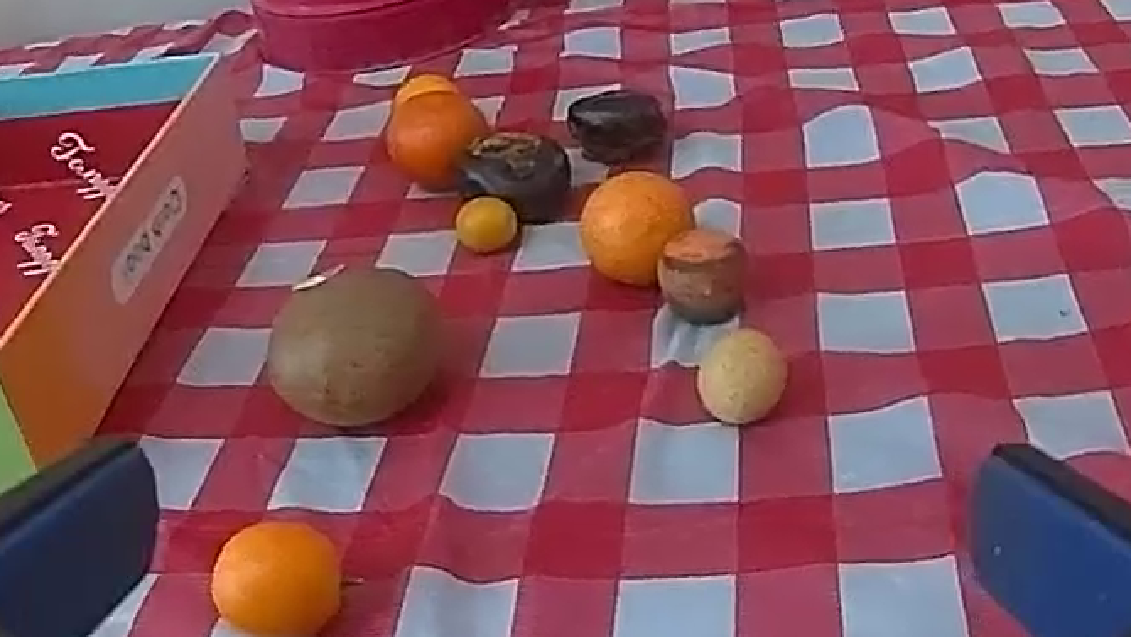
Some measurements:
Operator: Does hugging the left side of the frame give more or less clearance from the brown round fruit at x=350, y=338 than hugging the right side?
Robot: less
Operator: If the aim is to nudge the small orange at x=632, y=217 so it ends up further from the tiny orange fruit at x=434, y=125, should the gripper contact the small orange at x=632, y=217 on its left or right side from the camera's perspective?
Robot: left
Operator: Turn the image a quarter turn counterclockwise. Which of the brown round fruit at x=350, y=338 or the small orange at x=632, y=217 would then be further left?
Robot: the small orange
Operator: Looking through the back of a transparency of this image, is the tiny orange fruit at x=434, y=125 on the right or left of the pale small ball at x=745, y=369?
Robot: right
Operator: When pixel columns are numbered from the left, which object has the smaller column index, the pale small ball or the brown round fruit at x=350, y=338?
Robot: the brown round fruit
